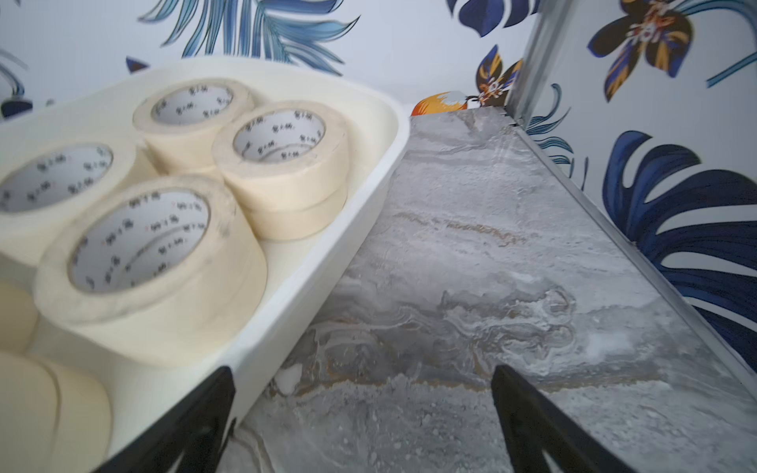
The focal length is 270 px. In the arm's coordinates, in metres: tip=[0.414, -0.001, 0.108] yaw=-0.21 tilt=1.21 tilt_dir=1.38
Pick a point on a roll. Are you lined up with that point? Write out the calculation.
Roll: pixel (53, 183)
Where the gripper would land if lowered vertically: (373, 430)
Offset right in the picture ≈ -0.222 m
Offset up in the picture ≈ 0.120 m
Picture right, in the arm's axes = (cos(yaw), sin(yaw)) = (cos(-0.21), sin(-0.21)) = (0.978, -0.208)
Picture up, in the arm's axes = (-sin(yaw), cos(yaw)) = (0.208, 0.978)
Move = offset right × picture right + offset up × picture up = -0.222 × (0.978, -0.208) + 0.120 × (0.208, 0.978) = (-0.192, 0.164) m
Goal = tip + move = (0.414, -0.001) + (-0.192, 0.164) = (0.222, 0.163) m
Length of the move = √((-0.192)² + 0.164²) = 0.253 m
Lined up (within 0.02 m)? 0.253 ≥ 0.02, so no
